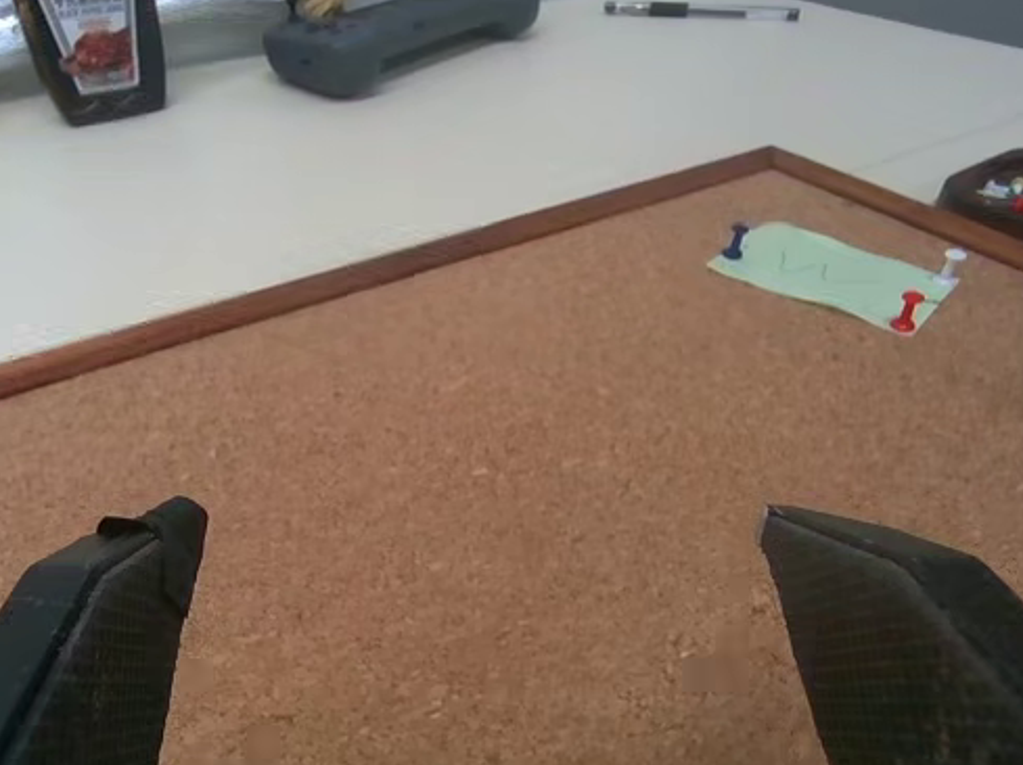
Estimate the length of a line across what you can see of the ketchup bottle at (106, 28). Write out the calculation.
Real size ≈ 7.3 cm
Edges: (30, 43), (158, 19)
Size in pixels = √((158 - 30)² + (43 - 19)²) = 130 px
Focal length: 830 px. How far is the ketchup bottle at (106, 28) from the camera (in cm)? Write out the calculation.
Distance from the camera = focal length × real size / size in pixels = 830 × 7.3 / 130 = 46.6 cm
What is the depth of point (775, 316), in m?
0.282
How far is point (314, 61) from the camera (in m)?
0.501
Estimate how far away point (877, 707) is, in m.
0.078
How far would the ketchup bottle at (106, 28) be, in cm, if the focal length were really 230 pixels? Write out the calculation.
Distance from the camera = focal length × real size / size in pixels = 230 × 7.3 / 130 = 12.9 cm
